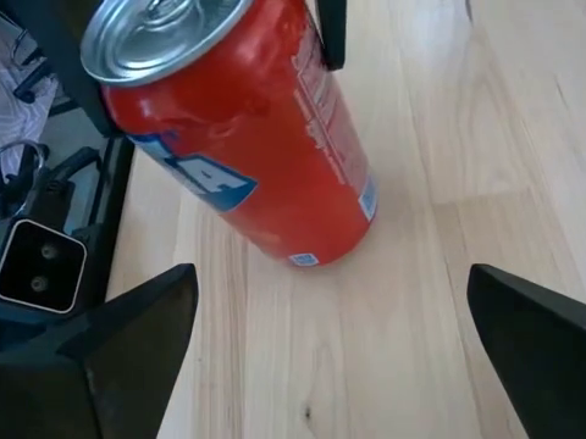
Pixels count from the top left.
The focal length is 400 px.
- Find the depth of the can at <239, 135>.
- approx. 0.109 metres
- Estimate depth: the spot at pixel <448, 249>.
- approx. 0.171 metres
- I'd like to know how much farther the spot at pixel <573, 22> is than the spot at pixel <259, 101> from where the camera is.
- approx. 0.091 metres
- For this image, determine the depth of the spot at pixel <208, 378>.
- approx. 0.188 metres
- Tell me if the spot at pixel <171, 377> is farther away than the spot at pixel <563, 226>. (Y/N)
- N
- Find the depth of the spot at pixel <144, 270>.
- approx. 0.232 metres
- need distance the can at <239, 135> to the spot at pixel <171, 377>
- approx. 0.063 metres
